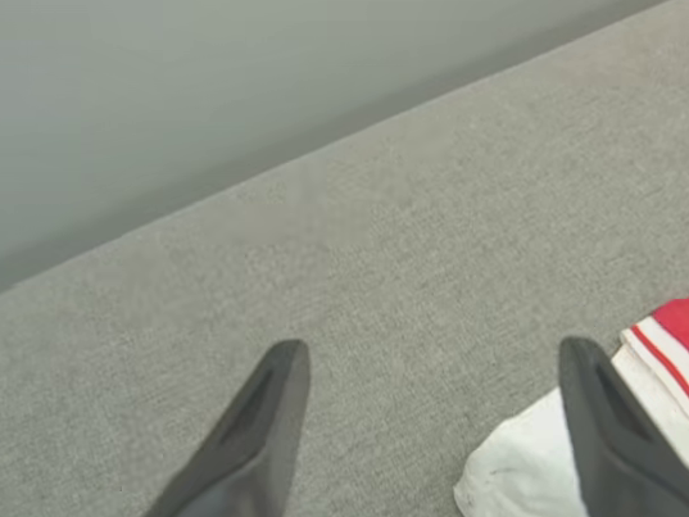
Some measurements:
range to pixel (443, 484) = 22.5 centimeters
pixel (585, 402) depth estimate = 8.9 centimeters
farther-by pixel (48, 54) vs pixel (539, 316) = 18.5 centimeters
